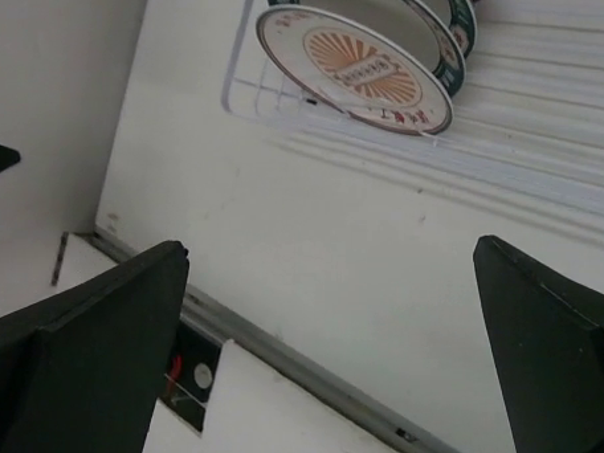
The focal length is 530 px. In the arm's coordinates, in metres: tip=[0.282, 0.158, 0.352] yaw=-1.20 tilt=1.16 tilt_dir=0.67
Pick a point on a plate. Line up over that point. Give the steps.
Plate: pixel (343, 64)
Going straight down, the gripper lands at: (579, 267)
Offset right in the image ≈ -0.149 m
Offset up in the image ≈ 0.171 m
Image right, in the arm's axes = (cos(yaw), sin(yaw)) = (cos(-1.20), sin(-1.20)) = (0.362, -0.932)
Image up, in the arm's axes = (-sin(yaw), cos(yaw)) = (0.932, 0.362)
Move = offset right · image right + offset up · image up = -0.149 · (0.362, -0.932) + 0.171 · (0.932, 0.362) = (0.105, 0.201) m
Goal = tip + move = (0.282, 0.158) + (0.105, 0.201) = (0.387, 0.359) m
Length of the move = √(0.105² + 0.201²) = 0.227 m
Lined up before moving (within 0.02 m)? 0.227 ≥ 0.02, so no
